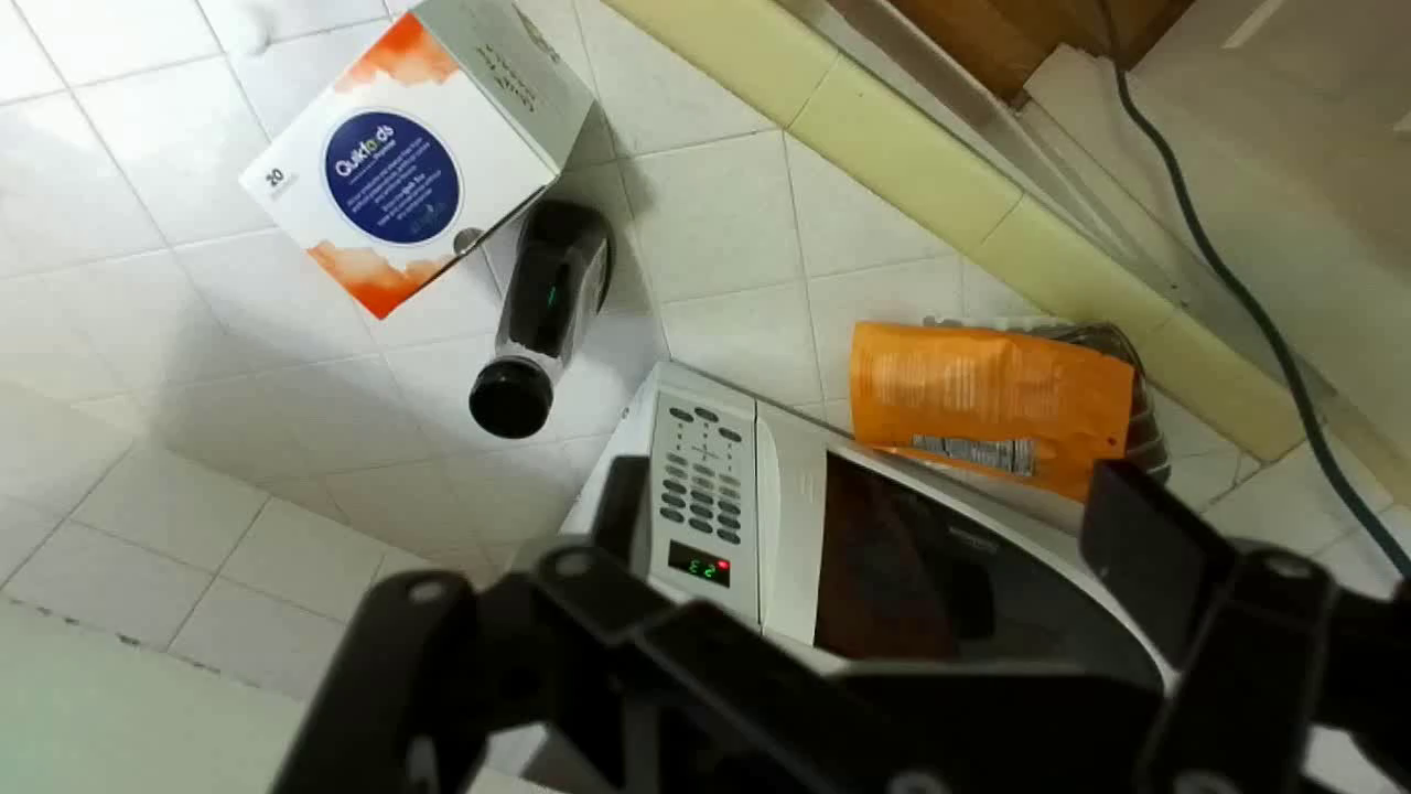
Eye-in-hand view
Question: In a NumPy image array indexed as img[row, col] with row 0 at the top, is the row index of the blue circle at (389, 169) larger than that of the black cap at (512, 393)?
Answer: no

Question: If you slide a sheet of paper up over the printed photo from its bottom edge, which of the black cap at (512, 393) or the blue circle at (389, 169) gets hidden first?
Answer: the black cap

